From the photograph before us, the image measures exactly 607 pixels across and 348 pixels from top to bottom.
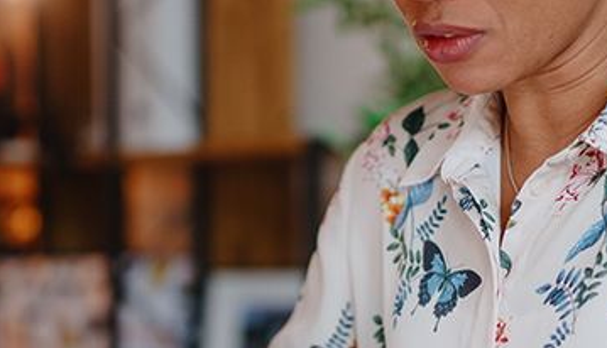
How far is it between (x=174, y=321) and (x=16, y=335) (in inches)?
24.0

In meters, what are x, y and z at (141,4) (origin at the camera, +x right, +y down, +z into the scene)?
(-0.36, -0.38, 2.72)

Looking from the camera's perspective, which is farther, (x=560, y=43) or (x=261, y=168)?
(x=261, y=168)

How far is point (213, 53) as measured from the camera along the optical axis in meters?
2.73

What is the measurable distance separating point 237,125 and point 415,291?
1.66m

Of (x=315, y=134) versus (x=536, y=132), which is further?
(x=315, y=134)

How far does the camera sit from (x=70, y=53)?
120 inches

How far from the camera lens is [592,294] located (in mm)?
968

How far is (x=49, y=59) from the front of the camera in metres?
3.13

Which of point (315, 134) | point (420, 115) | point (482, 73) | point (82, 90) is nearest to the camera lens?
point (482, 73)

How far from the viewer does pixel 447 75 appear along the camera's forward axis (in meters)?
1.06

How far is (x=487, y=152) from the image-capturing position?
1175 mm

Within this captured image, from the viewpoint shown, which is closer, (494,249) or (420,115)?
(494,249)

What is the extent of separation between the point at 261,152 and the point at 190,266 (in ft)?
1.18

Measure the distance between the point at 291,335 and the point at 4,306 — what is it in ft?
6.72

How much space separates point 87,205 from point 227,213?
636mm

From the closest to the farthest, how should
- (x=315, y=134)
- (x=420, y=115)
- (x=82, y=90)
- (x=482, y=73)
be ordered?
(x=482, y=73) < (x=420, y=115) < (x=315, y=134) < (x=82, y=90)

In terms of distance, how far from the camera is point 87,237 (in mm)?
3361

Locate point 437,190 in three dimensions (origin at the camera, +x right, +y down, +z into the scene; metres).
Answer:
(0.14, 0.02, 1.21)

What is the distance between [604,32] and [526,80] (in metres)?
0.09

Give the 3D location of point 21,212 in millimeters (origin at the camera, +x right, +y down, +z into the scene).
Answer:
(-825, 113, 3591)

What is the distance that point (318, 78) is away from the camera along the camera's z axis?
9.11 feet

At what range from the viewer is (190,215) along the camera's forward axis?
2.93 m
